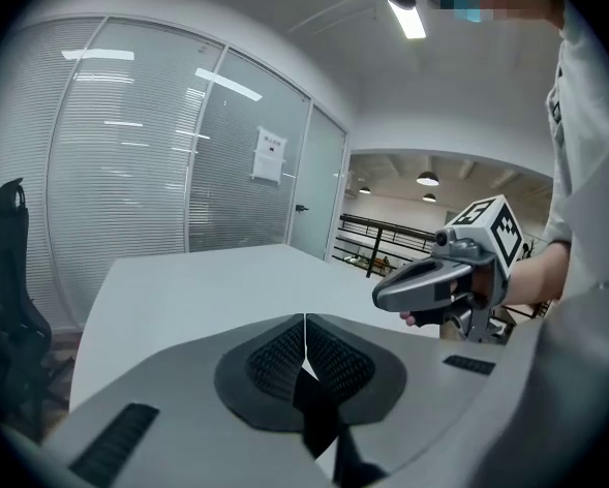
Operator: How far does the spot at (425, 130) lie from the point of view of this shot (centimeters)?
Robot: I'd estimate 143.0 cm.
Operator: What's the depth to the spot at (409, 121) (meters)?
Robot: 1.531 m or so.
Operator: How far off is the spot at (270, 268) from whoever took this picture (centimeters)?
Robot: Roughly 66.5 cm from the viewpoint.
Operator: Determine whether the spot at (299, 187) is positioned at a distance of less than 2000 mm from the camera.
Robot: yes
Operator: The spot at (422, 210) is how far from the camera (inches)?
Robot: The depth is 156.6 in.
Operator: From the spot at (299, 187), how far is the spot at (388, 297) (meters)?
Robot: About 1.665 m, straight-line.
